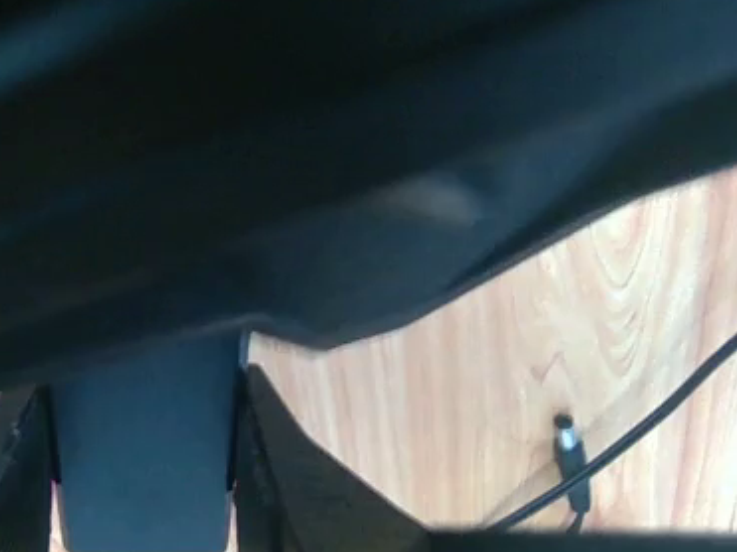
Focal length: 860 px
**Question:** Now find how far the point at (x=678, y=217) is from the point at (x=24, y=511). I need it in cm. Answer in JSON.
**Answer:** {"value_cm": 20.6}

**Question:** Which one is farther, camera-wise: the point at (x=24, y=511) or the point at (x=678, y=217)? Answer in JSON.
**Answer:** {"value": "point at (x=678, y=217)"}

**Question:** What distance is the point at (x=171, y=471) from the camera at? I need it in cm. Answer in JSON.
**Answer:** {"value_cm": 13.3}

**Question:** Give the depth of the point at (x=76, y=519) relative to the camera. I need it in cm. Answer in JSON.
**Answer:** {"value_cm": 13.4}

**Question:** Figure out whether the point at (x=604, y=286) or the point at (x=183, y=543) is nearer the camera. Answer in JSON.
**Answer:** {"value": "point at (x=183, y=543)"}

